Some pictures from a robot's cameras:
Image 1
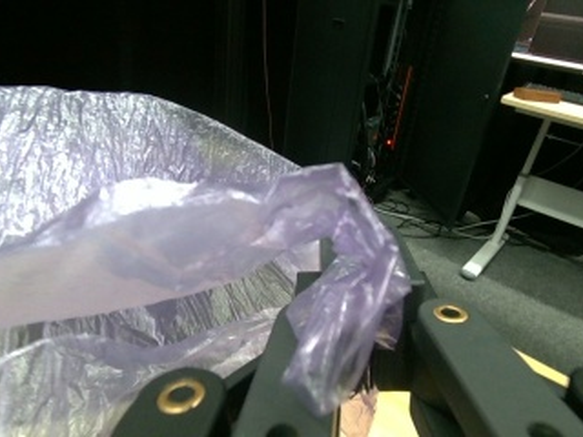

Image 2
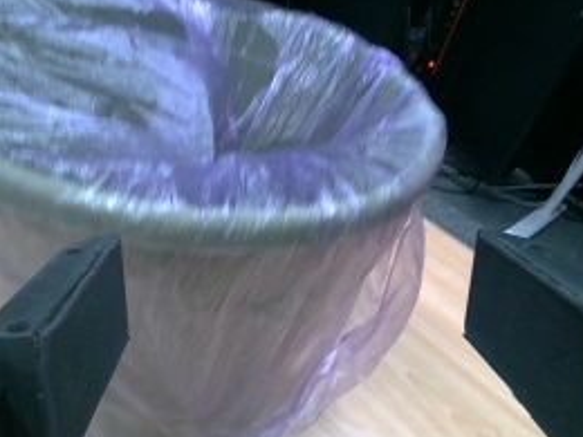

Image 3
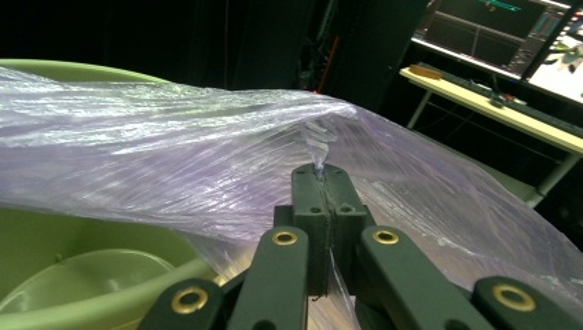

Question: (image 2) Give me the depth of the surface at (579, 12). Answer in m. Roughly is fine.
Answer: Roughly 1.4 meters from the viewpoint.

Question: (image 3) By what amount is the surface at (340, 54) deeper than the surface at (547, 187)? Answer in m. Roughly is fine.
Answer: Around 0.4 meters, I think.

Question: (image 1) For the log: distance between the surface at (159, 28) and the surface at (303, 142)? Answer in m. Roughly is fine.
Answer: roughly 0.7 meters

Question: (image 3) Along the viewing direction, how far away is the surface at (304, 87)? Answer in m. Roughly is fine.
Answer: I'd estimate 2.0 meters.

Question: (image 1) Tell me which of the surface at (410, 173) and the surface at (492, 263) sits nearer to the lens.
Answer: The surface at (492, 263) is closest.

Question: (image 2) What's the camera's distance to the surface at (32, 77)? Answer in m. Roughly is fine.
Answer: It's roughly 0.2 meters from the lens.

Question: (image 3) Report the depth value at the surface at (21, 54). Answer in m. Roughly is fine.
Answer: I'd say 1.0 meters.

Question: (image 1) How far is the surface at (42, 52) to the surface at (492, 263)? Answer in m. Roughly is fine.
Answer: About 1.8 meters.

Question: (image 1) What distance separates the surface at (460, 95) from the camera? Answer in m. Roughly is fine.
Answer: I'd say 1.6 meters.

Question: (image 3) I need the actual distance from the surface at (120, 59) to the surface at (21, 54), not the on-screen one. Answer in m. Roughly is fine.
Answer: Somewhere around 0.3 meters.

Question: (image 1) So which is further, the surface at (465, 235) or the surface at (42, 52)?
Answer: My answer is the surface at (465, 235).

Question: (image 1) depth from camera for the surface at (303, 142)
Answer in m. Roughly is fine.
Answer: Its depth is about 1.7 meters.

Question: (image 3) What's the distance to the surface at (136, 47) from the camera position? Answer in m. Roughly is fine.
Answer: Estimated at 1.3 meters.

